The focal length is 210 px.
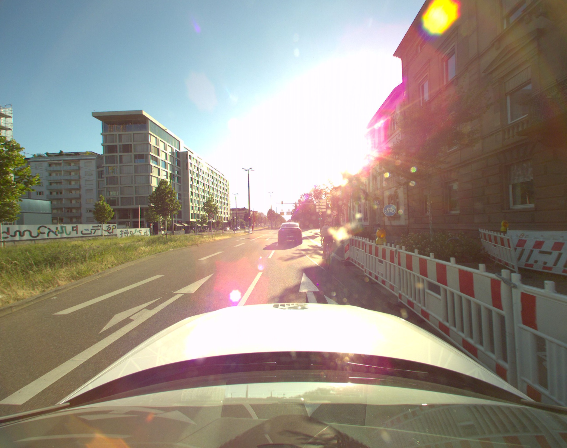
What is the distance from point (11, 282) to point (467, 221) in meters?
17.8

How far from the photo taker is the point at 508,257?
6.46 metres

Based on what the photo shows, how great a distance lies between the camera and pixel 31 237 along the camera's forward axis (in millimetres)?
29865

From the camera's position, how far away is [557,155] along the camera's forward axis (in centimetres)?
735

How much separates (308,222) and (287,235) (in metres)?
58.9

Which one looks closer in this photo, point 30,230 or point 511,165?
point 511,165

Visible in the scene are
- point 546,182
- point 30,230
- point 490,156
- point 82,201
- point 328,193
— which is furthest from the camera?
point 82,201

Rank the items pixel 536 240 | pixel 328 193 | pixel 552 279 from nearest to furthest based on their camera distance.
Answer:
pixel 552 279 → pixel 536 240 → pixel 328 193

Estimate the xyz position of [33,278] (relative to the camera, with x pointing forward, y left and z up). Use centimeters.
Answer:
(601, 720, -156)

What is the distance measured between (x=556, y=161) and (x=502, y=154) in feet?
6.82

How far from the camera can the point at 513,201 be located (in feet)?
30.7

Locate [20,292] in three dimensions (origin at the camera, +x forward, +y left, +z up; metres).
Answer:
(4.70, 5.90, -1.52)

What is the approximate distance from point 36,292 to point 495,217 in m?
16.0

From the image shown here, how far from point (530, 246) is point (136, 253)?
1576cm

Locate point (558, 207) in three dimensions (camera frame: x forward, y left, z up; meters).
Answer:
(7.43, -9.48, 0.54)

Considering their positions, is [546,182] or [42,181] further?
[42,181]

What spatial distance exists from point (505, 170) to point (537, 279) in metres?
6.56

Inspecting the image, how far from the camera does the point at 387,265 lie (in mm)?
4516

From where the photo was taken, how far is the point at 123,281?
5.97 meters

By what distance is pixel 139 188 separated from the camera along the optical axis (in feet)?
204

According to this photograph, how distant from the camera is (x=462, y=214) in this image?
11.7m

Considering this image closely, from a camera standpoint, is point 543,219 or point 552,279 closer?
point 552,279

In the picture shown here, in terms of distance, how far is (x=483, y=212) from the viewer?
406 inches
